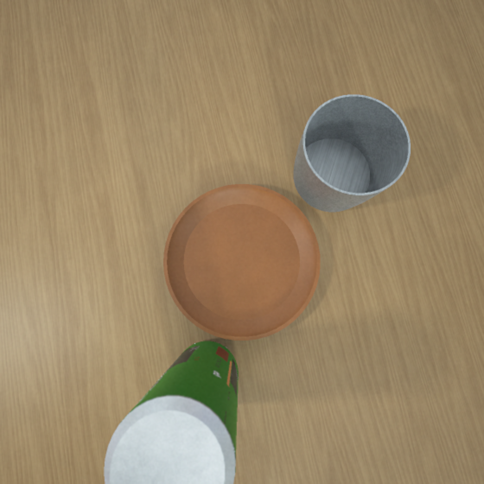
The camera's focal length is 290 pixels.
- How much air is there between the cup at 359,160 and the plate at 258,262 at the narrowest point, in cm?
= 1.2
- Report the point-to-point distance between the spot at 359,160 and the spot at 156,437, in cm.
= 26.0
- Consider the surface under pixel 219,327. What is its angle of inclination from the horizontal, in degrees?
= 38
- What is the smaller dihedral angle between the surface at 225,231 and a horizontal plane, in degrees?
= 0
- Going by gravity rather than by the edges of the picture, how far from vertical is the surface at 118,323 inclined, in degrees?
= 90
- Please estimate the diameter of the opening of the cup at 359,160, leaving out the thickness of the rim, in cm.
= 7.5
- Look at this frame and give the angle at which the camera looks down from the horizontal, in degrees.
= 81
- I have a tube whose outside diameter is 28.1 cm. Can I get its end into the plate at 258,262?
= nope
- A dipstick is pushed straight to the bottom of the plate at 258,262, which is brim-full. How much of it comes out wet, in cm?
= 0.9
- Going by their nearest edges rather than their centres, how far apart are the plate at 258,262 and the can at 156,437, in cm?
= 0.6
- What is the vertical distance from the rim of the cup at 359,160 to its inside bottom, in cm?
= 5.6
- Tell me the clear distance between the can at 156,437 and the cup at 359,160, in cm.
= 14.2
